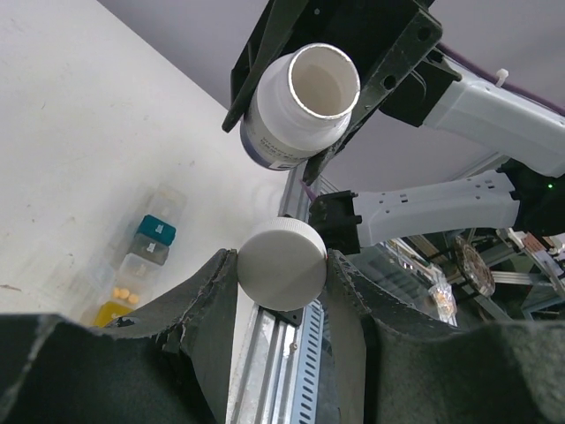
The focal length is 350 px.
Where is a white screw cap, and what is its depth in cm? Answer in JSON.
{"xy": [281, 260], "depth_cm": 13.9}
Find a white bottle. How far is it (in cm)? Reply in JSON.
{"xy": [306, 93], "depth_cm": 17.5}
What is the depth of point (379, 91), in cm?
21.2
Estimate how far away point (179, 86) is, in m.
0.613
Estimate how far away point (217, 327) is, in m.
0.069
